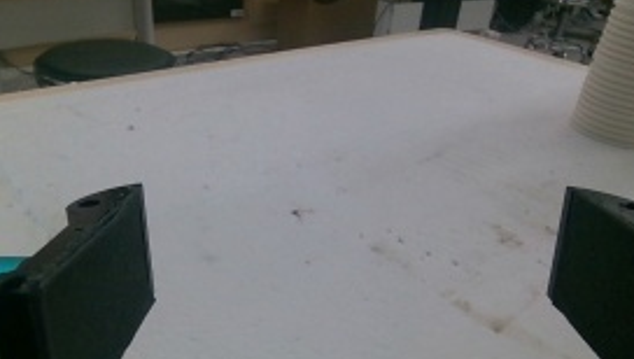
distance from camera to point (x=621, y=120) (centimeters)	40.5
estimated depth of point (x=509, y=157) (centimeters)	37.6
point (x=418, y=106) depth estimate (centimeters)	45.2
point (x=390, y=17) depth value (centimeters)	231.8
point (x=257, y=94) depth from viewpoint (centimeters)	44.4
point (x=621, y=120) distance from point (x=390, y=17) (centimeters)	203.2
